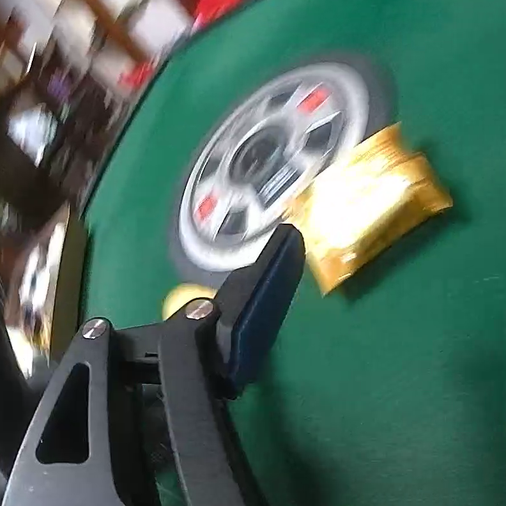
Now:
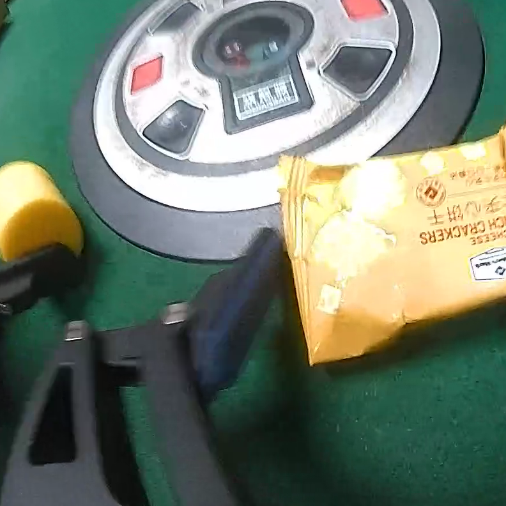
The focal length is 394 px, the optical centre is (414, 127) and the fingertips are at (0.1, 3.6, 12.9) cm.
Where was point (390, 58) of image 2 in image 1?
[338, 119]
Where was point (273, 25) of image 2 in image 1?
[269, 140]
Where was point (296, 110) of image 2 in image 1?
[295, 179]
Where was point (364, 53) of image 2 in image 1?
[324, 127]
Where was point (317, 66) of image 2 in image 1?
[298, 149]
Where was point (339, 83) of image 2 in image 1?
[314, 151]
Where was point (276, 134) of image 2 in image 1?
[289, 196]
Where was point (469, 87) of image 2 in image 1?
[389, 105]
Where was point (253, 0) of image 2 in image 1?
[252, 132]
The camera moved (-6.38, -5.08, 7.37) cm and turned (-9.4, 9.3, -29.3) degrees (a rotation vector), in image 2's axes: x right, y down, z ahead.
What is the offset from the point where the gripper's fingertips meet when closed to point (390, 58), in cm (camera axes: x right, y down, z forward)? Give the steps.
Match in image 1: (338, 119)
Lens distortion: small
Without the rotation = (338, 119) rotated by (9.4, -9.3, 29.3) degrees = (301, -1)
Disparity in x = 301 − 390 = -89 px
Pixels from centre = 301 − 414 = -113 px
Depth = (focal length × move right − pixels from centre × move ahead) / disparity = (394 × (-6.38) − (-113) × 7.37) / (-89) = (-2513.72 − (-832.81)) / (-89) = -1680.91 / (-89) = 18.9 cm
Right of the camera = (x − centre x) × depth / focal length = (390 − 414) × 18.9 / 394 = -1.2 cm
Down from the camera = (y − centre y) × depth / focal length = (58 − 127) × 18.9 / 394 = -3.3 cm
Offset = (right, down, depth) − fingertips = (-1.2, -3.3, 18.9) − (0.1, 3.6, 12.9) = (-1.3, -6.9, 6.0) cm
Between the fingers? no
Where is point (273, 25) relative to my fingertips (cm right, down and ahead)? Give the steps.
Match in image 1: (269, 140)
Lens distortion: significant, but it mostly cancels in the depth
Without the rotation = (269, 140) rotated by (9.4, -9.3, 29.3) degrees = (220, -21)
Disparity in x = 220 − 273 = -53 px
Pixels from centre = 220 − 414 = -194 px
Depth = (focal length × move right − pixels from centre × move ahead) / disparity = (394 × (-6.38) − (-194) × 7.37) / (-53) = (-2513.72 − (-1429.78)) / (-53) = -1083.94 / (-53) = 20.5 cm
Right of the camera ≈ -7.8 cm
Down from the camera ≈ -5.6 cm
Offset = (right, down, depth) − fingertips = (-7.8, -5.6, 20.5) − (0.1, 3.6, 12.9) = (-7.9, -9.2, 7.6) cm
Between the fingers? no
